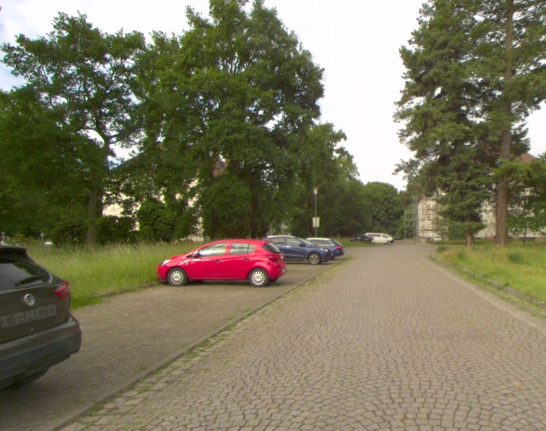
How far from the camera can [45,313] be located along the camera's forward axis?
15.6ft

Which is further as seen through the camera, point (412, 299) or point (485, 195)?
point (485, 195)

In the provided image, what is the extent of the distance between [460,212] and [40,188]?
30.4 metres

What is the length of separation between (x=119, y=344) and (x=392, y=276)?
33.9ft

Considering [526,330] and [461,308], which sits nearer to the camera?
[526,330]

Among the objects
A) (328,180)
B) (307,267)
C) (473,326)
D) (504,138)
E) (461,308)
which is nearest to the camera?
(473,326)

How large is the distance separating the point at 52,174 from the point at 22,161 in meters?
1.87

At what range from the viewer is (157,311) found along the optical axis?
419 inches

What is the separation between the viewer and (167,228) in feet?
207

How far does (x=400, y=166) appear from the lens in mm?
38663

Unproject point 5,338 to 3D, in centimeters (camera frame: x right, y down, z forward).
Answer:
(-216, 107, 432)

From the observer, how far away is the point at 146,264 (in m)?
16.3

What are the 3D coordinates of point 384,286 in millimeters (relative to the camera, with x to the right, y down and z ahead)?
(3570, 2213, 13107)

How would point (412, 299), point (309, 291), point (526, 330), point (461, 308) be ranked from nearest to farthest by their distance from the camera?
point (526, 330) < point (461, 308) < point (412, 299) < point (309, 291)

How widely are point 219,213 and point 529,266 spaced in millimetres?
34119

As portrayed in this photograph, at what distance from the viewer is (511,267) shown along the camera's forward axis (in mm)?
15693

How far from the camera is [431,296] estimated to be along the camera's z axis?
10.6m

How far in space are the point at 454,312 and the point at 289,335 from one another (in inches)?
141

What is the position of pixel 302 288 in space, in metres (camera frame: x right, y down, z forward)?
(1.11, 2.41, 14.36)

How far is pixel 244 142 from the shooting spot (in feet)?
135

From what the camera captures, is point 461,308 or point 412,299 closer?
point 461,308

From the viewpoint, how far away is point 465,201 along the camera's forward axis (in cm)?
3289

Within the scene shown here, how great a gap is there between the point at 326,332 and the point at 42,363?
406 cm
